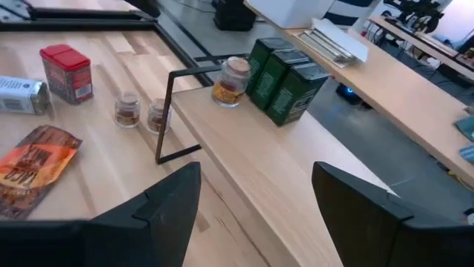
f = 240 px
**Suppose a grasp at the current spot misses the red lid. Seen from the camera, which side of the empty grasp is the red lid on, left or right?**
Left

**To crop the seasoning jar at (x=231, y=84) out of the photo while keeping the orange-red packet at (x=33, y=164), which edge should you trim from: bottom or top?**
Top

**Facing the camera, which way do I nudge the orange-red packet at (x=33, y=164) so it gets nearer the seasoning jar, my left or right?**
Left

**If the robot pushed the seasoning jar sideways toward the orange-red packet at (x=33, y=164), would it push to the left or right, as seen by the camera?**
Left

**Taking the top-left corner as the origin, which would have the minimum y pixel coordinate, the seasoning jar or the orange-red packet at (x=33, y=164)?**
The seasoning jar

